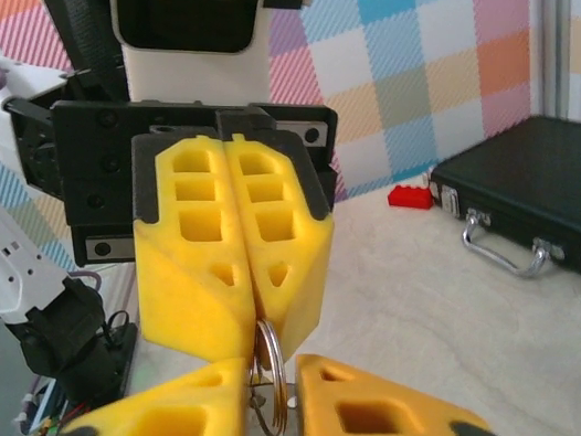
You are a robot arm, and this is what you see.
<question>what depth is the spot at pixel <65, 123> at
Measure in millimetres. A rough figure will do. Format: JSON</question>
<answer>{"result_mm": 130}</answer>
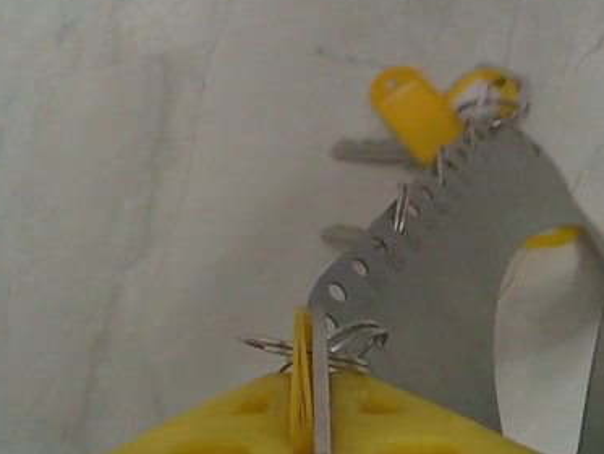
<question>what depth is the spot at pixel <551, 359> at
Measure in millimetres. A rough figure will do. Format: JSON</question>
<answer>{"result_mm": 208}</answer>
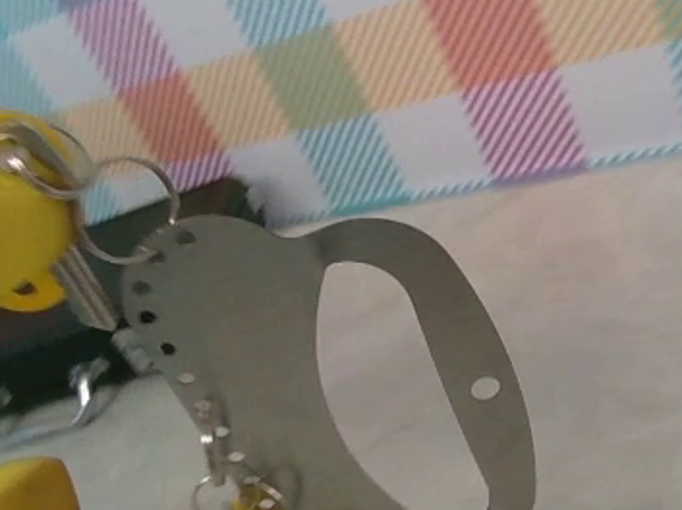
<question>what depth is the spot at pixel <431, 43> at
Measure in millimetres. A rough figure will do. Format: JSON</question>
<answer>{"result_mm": 622}</answer>
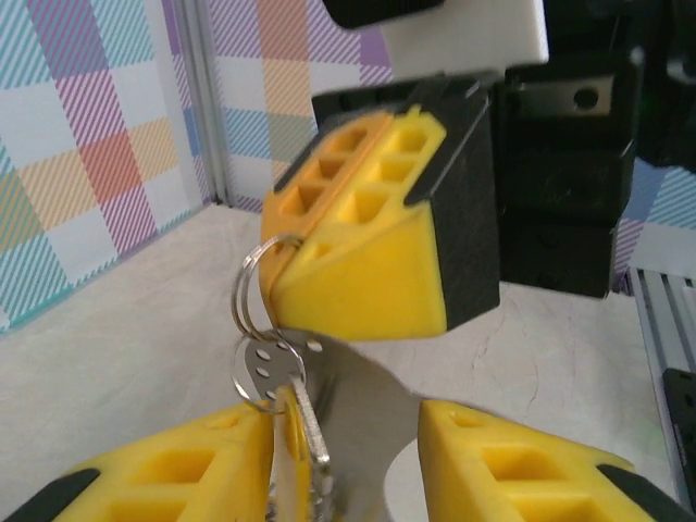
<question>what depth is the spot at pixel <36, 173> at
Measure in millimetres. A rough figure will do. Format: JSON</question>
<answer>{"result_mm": 545}</answer>
